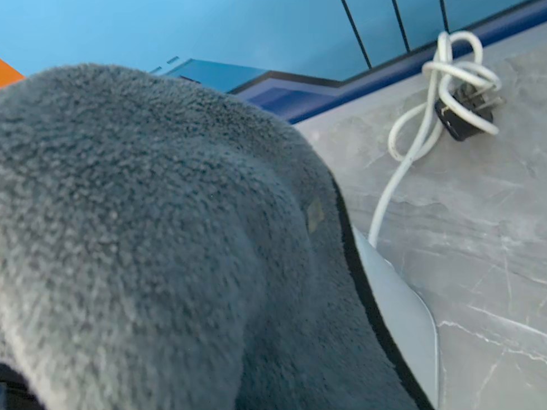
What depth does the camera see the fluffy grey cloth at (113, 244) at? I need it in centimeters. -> roughly 5.5 centimeters
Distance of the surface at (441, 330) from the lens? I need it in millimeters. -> roughly 353 millimeters
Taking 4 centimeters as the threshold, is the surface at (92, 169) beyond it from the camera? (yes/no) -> yes
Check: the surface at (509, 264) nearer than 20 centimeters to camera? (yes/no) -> no
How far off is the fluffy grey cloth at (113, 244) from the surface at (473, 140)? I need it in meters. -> roughly 0.400 meters
